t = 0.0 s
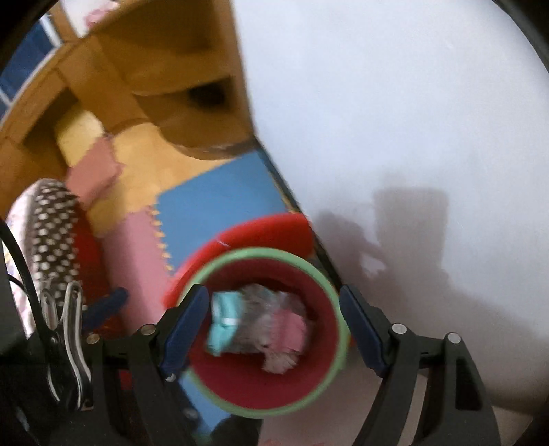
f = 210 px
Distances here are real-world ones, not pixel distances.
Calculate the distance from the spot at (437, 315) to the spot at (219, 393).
roughly 326 mm

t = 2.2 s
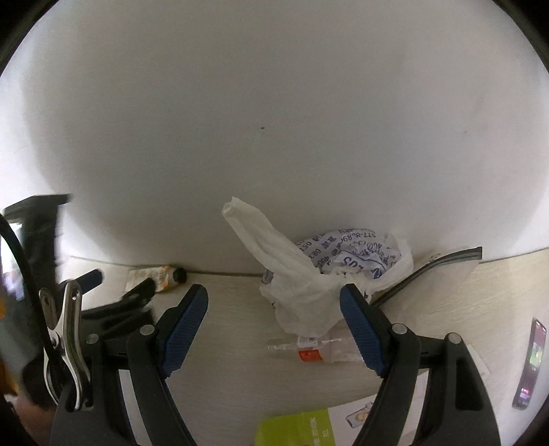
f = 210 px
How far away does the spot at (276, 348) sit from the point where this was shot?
Depth: 192 mm.

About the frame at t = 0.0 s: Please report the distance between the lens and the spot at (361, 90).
Roughly 180 mm from the viewpoint.

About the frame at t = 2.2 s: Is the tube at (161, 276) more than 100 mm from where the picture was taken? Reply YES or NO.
YES

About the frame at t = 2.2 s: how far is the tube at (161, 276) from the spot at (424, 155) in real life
Just about 301 mm.

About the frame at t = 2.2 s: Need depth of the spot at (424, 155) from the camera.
That's 125 mm.

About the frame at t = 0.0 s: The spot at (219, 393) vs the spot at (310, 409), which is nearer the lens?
The spot at (219, 393) sits closer.

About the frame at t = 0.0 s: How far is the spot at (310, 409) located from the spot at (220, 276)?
About 371 mm, straight-line.

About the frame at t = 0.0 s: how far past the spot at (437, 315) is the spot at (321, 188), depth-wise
Roughly 235 mm.

